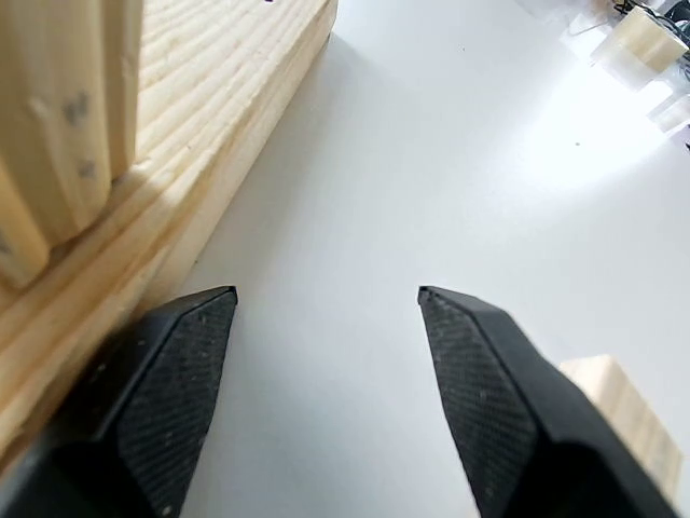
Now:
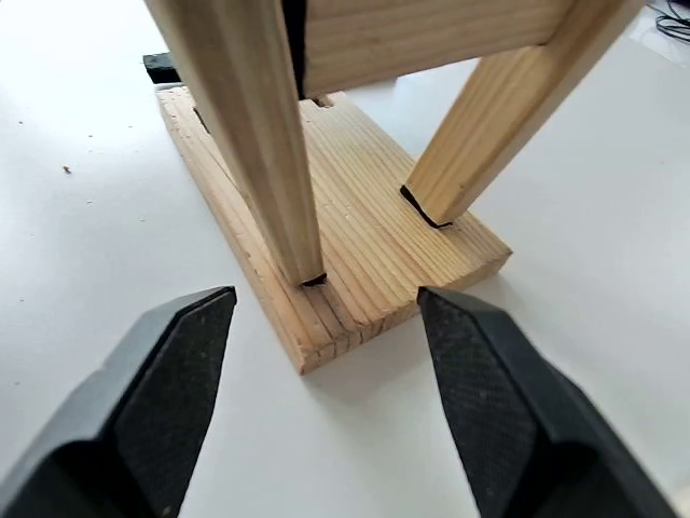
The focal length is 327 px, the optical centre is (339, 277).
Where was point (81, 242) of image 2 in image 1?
out of view
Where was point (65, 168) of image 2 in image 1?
out of view
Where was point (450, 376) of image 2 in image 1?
on the gripper
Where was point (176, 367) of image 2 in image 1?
on the gripper
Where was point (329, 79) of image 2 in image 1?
out of view
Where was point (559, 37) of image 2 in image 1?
out of view
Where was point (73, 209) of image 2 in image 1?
out of view
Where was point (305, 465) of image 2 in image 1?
out of view
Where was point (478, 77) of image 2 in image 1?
out of view
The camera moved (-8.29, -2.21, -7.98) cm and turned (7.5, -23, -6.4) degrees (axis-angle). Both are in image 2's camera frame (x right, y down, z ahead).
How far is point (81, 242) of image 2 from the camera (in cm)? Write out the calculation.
In image 1: out of view, so can't triangulate
Depth ~ 19.2 cm
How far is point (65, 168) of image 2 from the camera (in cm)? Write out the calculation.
In image 1: out of view, so can't triangulate
Depth ~ 22.3 cm
